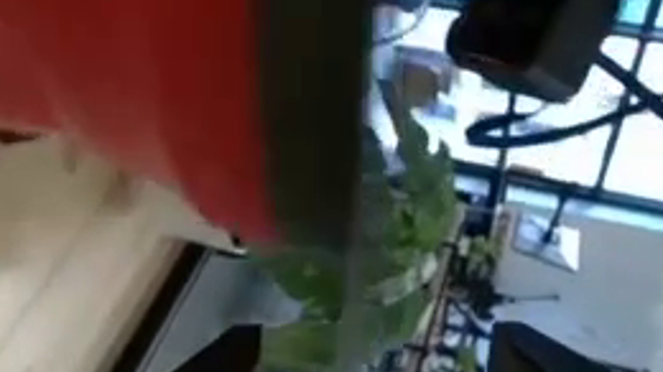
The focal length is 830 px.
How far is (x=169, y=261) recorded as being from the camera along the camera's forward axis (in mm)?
698

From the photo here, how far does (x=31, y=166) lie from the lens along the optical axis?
1.546 feet

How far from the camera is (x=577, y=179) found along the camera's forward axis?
183.20 inches

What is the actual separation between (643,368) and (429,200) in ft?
14.783

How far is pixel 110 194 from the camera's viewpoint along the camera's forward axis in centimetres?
57.2

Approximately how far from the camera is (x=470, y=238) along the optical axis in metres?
4.264

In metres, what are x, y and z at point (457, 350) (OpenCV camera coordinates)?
(0.626, 0.820, 4.115)

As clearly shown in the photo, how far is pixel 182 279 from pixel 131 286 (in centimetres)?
7.8

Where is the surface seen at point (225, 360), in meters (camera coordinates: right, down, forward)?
(-0.012, 0.020, 0.092)

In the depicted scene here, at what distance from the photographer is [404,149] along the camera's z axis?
0.549 m

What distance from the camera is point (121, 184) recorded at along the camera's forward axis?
0.581 m

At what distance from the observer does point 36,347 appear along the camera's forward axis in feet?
1.688

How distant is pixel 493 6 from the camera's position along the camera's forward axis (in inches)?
12.46

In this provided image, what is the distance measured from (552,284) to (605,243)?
1.450 ft

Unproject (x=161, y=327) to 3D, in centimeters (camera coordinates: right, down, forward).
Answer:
(-13.8, 11.5, 67.1)

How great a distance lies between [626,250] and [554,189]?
518 millimetres

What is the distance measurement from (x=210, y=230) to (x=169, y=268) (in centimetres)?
13.4
